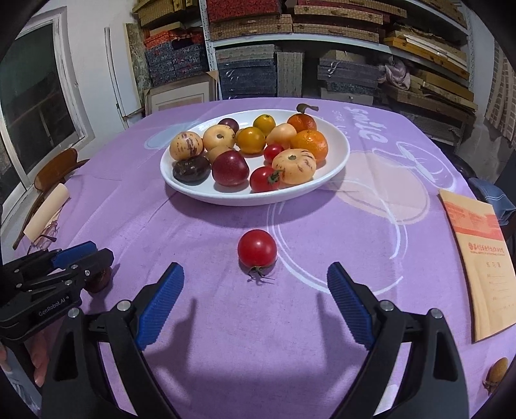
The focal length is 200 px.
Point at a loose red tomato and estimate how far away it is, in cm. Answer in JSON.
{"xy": [257, 248], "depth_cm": 14.4}
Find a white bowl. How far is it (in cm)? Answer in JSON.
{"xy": [339, 161], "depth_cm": 20.6}
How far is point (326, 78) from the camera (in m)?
0.964
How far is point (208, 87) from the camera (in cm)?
110.4
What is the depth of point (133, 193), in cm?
25.7
